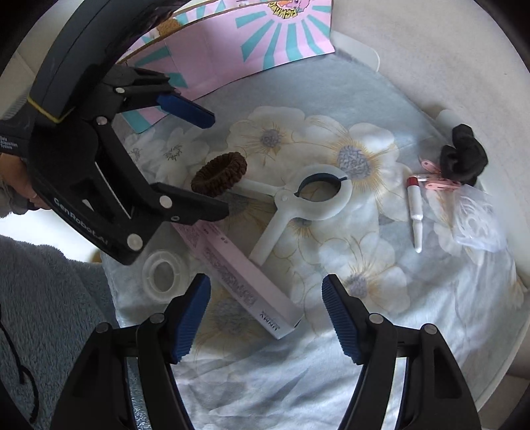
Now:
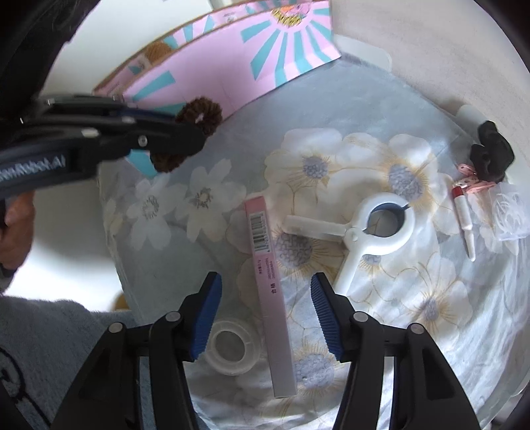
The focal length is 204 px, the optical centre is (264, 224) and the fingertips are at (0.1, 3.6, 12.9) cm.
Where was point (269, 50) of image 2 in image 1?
[261, 37]
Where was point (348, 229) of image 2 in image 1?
[280, 190]
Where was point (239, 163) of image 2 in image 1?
[210, 128]
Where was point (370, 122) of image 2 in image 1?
[337, 108]
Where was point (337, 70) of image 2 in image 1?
[325, 62]
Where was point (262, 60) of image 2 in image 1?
[253, 45]
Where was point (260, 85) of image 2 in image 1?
[248, 67]
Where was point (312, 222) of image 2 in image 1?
[250, 182]
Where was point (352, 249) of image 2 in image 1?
[280, 208]
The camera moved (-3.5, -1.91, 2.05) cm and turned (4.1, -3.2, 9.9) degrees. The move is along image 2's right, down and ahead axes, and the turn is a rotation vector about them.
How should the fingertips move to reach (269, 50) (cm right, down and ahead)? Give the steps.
Match in image 1: (261, 37)
Lens distortion: too large to triangulate
Estimated depth ≈ 15.1 cm
Right of the camera ≈ 0.6 cm
Down from the camera ≈ -17.9 cm
Offset = (right, down, depth) - fingertips = (0.6, -17.9, 15.1) - (0.1, 3.6, 12.9) = (0.5, -21.5, 2.2) cm
Between the fingers? no
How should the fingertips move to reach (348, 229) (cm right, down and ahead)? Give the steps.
Match in image 1: (280, 190)
Lens distortion: too large to triangulate
Estimated depth ≈ 11.6 cm
Right of the camera ≈ 5.1 cm
Down from the camera ≈ 0.3 cm
Offset = (right, down, depth) - fingertips = (5.1, 0.3, 11.6) - (0.1, 3.6, 12.9) = (5.0, -3.3, -1.3) cm
Between the fingers? no
